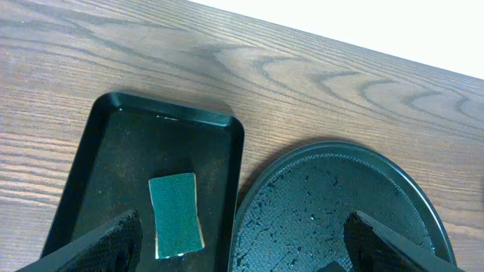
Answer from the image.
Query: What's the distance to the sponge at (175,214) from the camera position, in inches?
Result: 11.3in
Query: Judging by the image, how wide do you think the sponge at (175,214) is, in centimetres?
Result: 4.8cm
